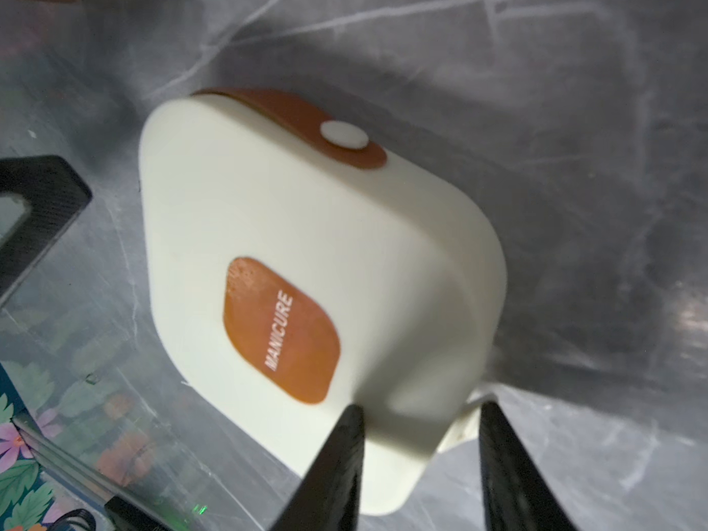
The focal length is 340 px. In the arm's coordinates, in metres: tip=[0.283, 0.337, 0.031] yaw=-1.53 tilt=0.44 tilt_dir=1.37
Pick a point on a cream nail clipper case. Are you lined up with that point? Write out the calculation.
Cream nail clipper case: at (310, 256)
Spot straight below the gripper: (404, 425)
Offset right in the picture ~ -0.021 m
Offset up in the picture ~ 0.047 m
Picture right, in the arm's axes = (cos(yaw), sin(yaw)) = (cos(-1.53), sin(-1.53)) = (0.041, -0.999)
Picture up, in the arm's axes = (-sin(yaw), cos(yaw)) = (0.999, 0.041)
Move = offset right * picture right + offset up * picture up = -0.021 * (0.041, -0.999) + 0.047 * (0.999, 0.041) = (0.046, 0.023) m
Target = tip + move = (0.283, 0.337) + (0.046, 0.023) = (0.329, 0.360) m
Distance to move = sqrt(0.046**2 + 0.023**2) = 0.051 m
Lined up (within 0.02 m)? 0.051 >= 0.02, so no
